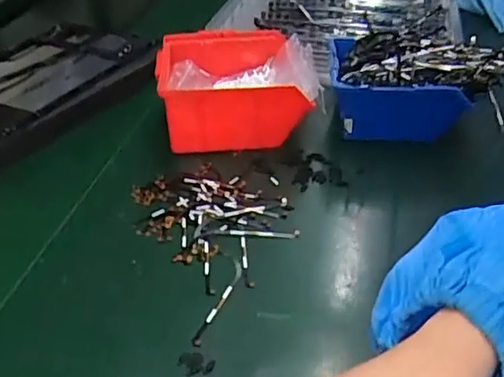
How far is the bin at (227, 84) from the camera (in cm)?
55.8
